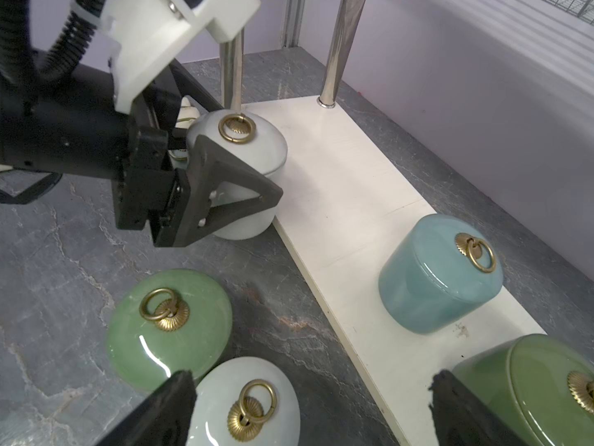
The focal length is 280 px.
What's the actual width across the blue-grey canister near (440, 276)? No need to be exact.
Approx. 10 centimeters.
